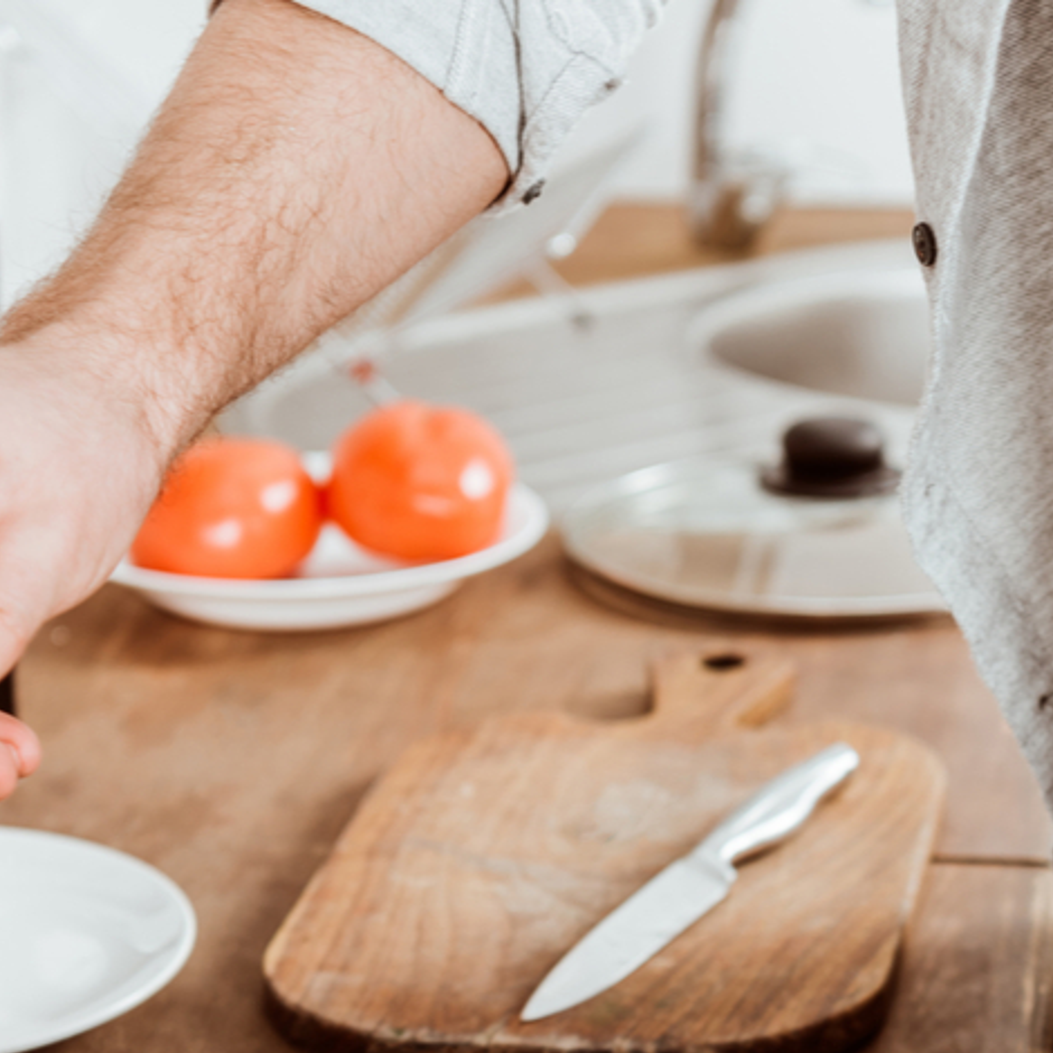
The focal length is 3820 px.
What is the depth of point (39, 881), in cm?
123.7
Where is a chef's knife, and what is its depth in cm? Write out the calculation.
Position in the image: (688, 883)
Opposite edges: (527, 1018), (850, 749)
Apparent size = sqrt((850 - 527)^2 + (1018 - 749)^2) = 420 px
Real size ≈ 13.3 cm
Distance from the camera = focal length * real size / apparent size = 3820 * 13.3 / 420 = 121.0 cm
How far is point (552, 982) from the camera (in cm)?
115.2
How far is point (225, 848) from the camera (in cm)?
131.3
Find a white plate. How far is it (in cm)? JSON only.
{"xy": [7, 935], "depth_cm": 120.9}
